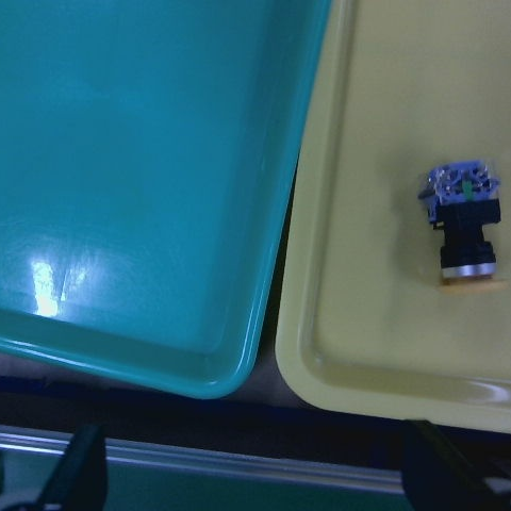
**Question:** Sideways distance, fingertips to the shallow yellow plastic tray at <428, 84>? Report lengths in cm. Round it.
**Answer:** 12 right

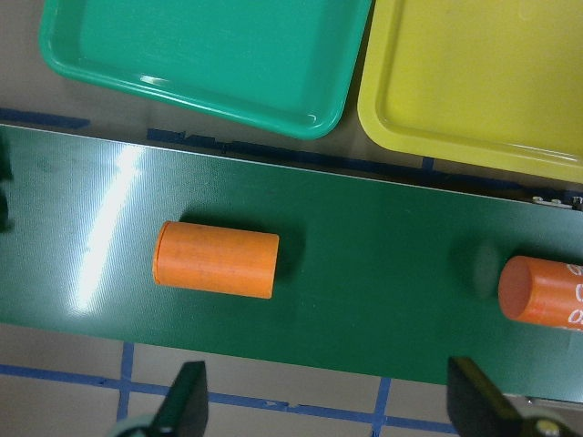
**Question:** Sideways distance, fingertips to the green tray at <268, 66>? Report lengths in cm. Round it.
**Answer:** 3 left

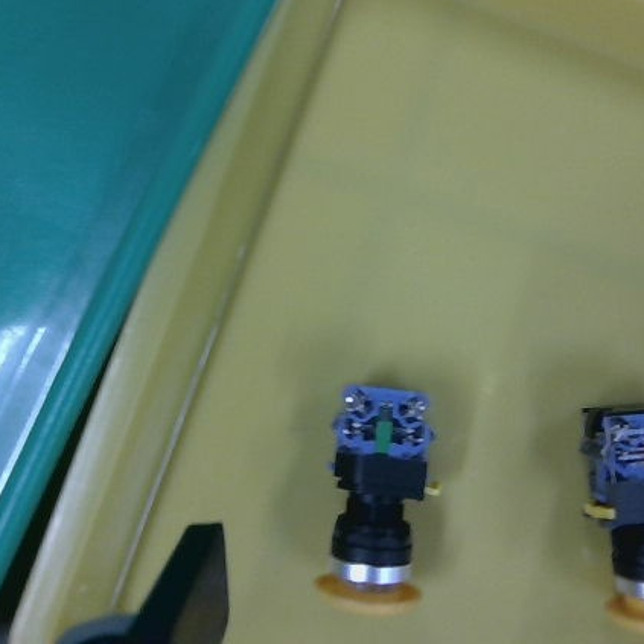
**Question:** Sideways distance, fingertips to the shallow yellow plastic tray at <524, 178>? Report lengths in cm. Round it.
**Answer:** 4 right

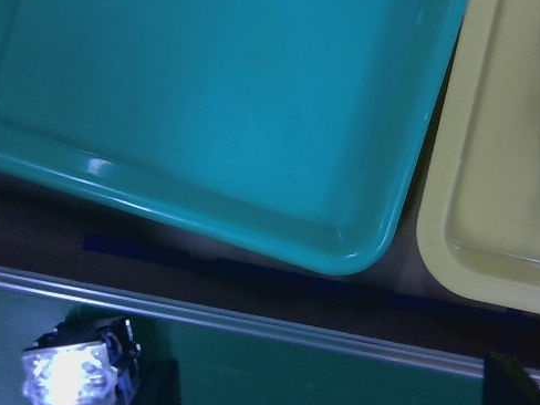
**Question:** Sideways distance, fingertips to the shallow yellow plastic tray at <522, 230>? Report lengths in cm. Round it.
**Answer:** 12 right

